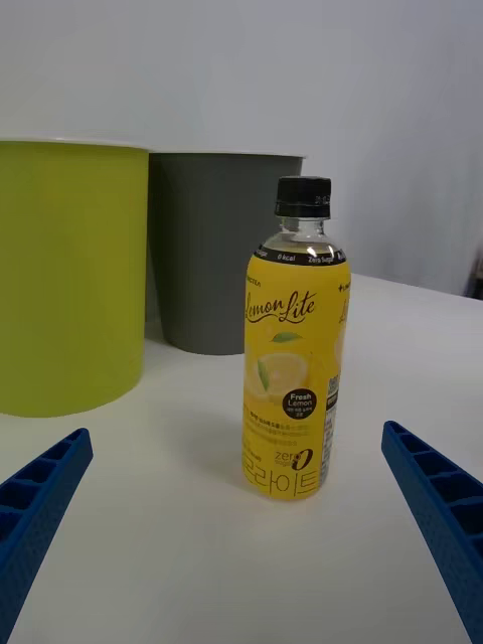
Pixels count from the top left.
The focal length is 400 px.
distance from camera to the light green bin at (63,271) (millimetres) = 310
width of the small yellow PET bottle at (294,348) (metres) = 0.060
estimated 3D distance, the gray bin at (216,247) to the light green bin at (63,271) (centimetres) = 17.0
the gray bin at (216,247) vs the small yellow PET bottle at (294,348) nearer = small yellow PET bottle
